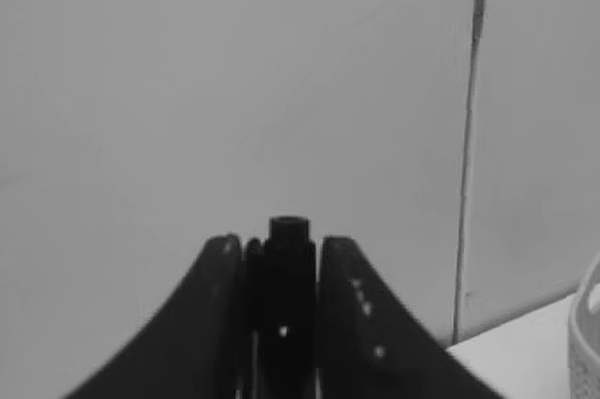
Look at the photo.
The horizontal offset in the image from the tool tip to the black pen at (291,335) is 0.2 centimetres to the right.
